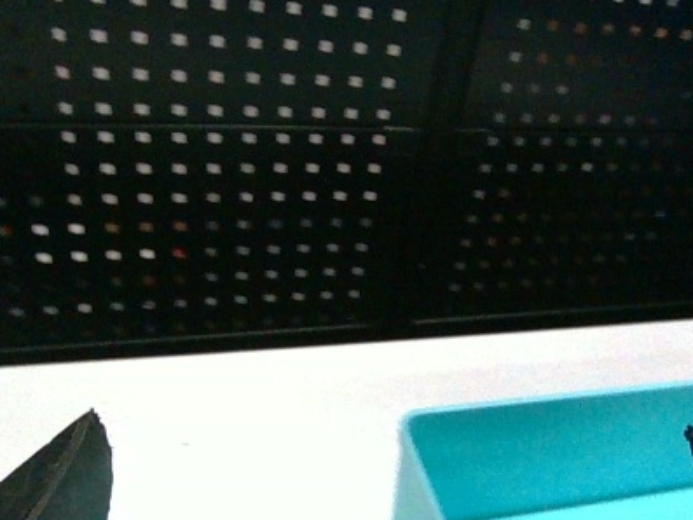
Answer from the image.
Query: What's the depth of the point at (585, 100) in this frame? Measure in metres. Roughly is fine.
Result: About 0.85 m
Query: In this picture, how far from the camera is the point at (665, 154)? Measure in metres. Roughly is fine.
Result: About 0.93 m
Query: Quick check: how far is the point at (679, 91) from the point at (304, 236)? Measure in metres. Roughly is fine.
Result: About 0.50 m
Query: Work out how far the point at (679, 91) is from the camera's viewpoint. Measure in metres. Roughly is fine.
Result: About 0.88 m
